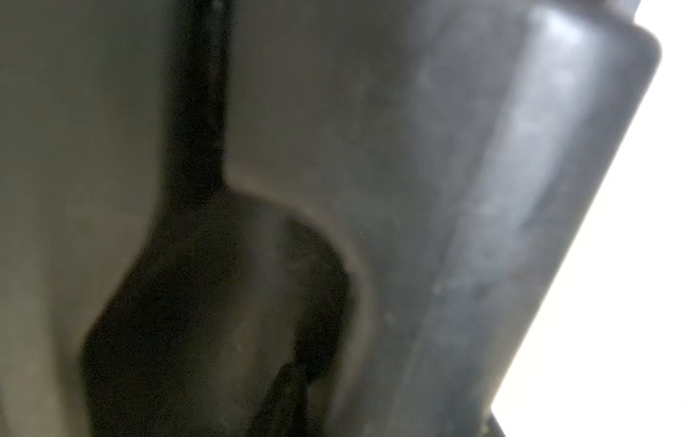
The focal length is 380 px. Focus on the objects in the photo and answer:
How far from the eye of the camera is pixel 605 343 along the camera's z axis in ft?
0.938

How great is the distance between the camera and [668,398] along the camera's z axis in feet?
0.962

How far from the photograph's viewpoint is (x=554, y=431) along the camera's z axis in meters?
0.335

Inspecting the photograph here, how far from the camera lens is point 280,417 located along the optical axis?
81 millimetres

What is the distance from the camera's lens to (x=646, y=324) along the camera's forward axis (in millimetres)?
271

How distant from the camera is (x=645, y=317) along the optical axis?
26.9cm

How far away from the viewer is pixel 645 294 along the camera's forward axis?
0.855 feet

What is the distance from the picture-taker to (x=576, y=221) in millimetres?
55
